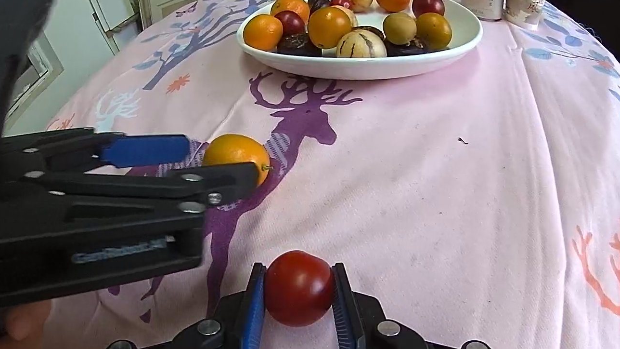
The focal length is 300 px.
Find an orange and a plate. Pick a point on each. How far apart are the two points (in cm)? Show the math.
Orange: at (229, 148), depth ≈ 16.5 cm
Plate: at (467, 30), depth ≈ 22.8 cm
Offset in the image plane ≈ 24.9 cm
Depth offset = 22.8 − 16.5 = 6.3 cm
Straight-line distance = √(offset in the image plane² + depth offset²) = √(24.9² + 6.3²) = 25.7 cm
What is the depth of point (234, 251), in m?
0.16
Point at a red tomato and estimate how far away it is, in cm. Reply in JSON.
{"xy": [299, 289], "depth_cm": 10.8}
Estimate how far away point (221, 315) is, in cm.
8.7
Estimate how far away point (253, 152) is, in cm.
16.6
